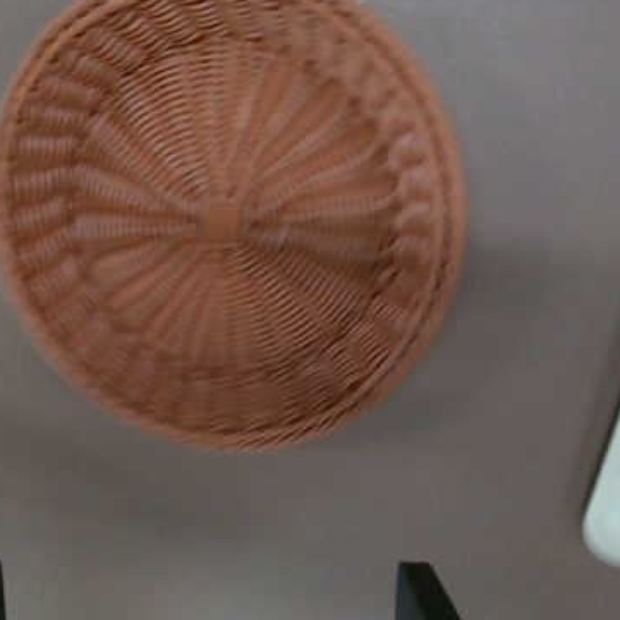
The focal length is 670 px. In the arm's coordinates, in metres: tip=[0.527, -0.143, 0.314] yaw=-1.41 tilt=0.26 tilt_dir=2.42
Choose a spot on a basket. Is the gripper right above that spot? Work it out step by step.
Basket: pixel (225, 201)
Spot straight below the gripper: (323, 288)
Gap right in the picture ≈ -0.066 m
Gap up in the picture ≈ 0.056 m
Picture right, in the arm's axes = (cos(yaw), sin(yaw)) = (cos(-1.41), sin(-1.41)) = (0.160, -0.987)
Picture up, in the arm's axes = (-sin(yaw), cos(yaw)) = (0.987, 0.160)
Move = gap right × picture right + gap up × picture up = -0.066 × (0.160, -0.987) + 0.056 × (0.987, 0.160) = (0.045, 0.074) m
Target = tip + move = (0.527, -0.143) + (0.045, 0.074) = (0.572, -0.069) m
Length of the move = √(0.045² + 0.074²) = 0.087 m
Lined up (within 0.02 m)? 0.087 ≥ 0.02, so no
